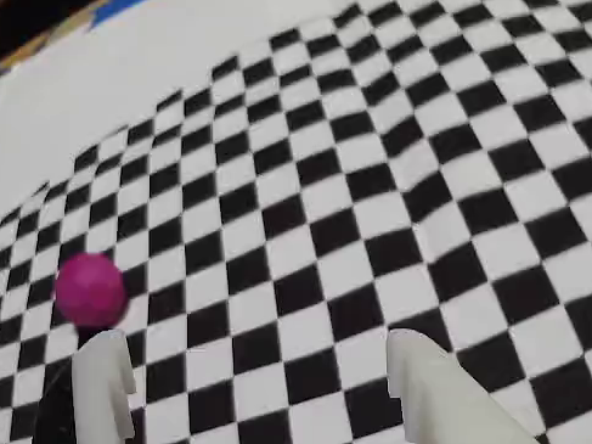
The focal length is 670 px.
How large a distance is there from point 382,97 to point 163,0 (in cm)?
27.3

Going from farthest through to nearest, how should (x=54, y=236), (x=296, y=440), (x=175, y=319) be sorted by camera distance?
(x=54, y=236), (x=175, y=319), (x=296, y=440)

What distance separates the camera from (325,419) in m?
0.217

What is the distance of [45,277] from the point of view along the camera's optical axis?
33.5 cm

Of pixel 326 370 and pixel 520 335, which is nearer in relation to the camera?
pixel 520 335

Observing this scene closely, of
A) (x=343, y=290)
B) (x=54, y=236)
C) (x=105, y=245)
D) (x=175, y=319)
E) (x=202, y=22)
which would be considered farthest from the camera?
(x=202, y=22)

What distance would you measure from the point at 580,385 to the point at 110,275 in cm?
19.5

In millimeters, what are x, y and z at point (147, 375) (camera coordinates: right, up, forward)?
(-61, -62, 262)

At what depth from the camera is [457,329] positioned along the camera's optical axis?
221 millimetres

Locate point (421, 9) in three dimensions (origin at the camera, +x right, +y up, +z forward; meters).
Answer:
(0.068, 0.118, 0.348)

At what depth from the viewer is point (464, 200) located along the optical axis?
0.828 feet

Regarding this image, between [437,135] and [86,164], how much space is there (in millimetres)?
219

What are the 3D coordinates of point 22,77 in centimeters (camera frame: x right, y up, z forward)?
(-25.1, 13.3, 54.5)

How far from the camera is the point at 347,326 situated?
0.787 feet

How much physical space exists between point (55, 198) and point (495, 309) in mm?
271

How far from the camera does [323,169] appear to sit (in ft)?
0.974

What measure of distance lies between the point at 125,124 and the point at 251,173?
0.426 ft

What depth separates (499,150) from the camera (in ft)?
0.862

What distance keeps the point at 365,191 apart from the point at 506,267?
0.075m

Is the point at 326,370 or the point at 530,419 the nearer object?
the point at 530,419

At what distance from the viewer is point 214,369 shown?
250 millimetres

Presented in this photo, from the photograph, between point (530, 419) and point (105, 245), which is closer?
point (530, 419)

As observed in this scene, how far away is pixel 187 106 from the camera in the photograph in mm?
385
